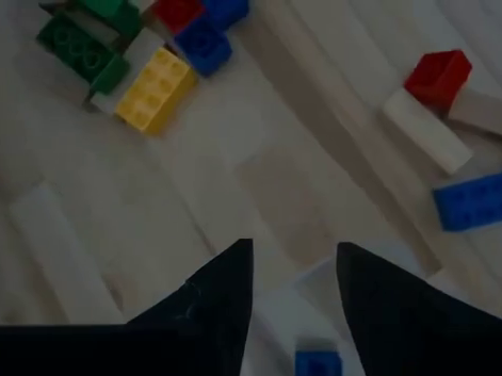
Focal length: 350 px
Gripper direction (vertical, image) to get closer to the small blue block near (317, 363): down.
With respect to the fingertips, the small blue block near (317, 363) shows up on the right side of the frame.
